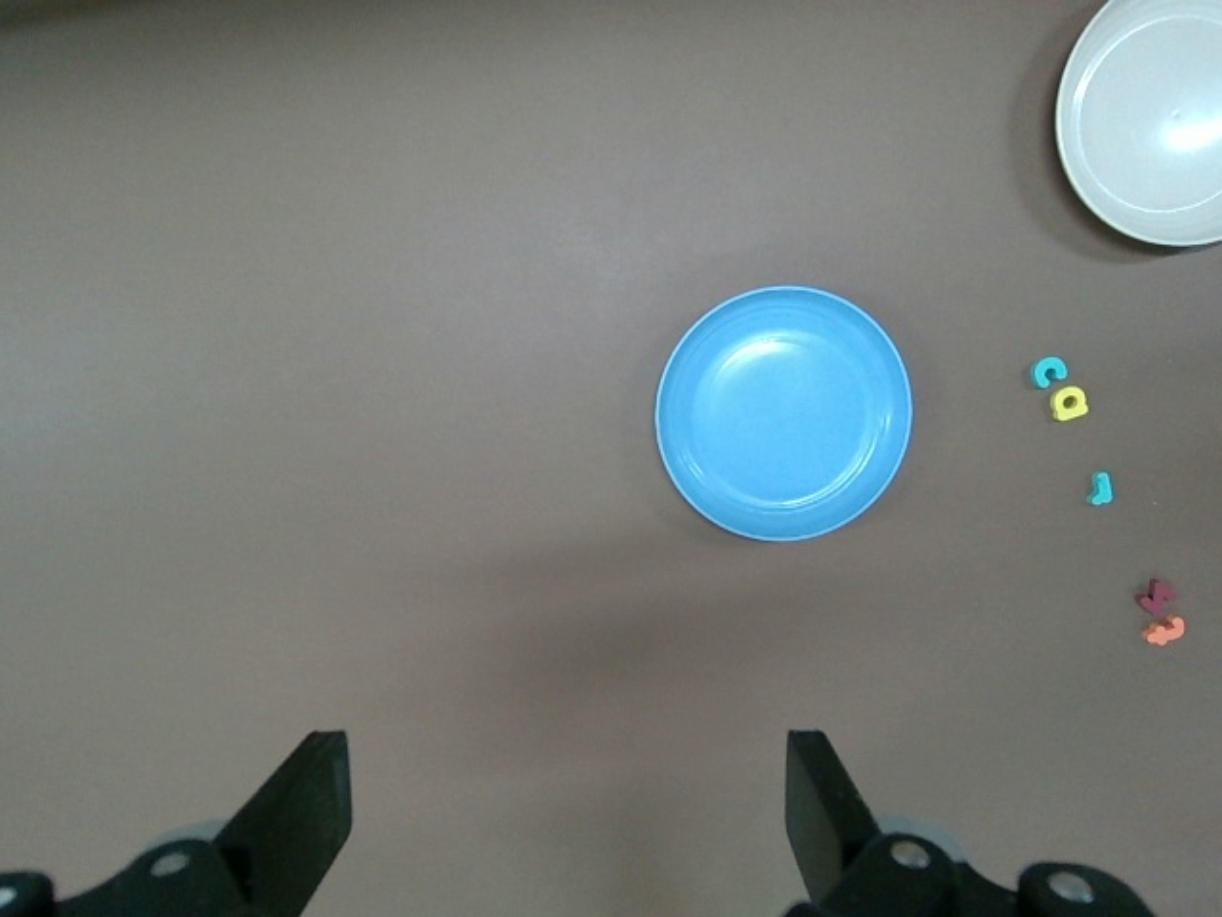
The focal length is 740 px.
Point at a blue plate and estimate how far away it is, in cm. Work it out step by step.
Position in the image: (783, 392)
Opposite edges: (657, 413), (911, 413)
Apparent size = 911 - 657 = 254 px
Actual size ≈ 19.6 cm
Distance from the camera = focal length * actual size / apparent size = 740 * 19.6 / 254 = 57.1 cm
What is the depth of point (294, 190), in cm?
58.3
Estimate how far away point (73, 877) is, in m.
0.674
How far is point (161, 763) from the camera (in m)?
0.655
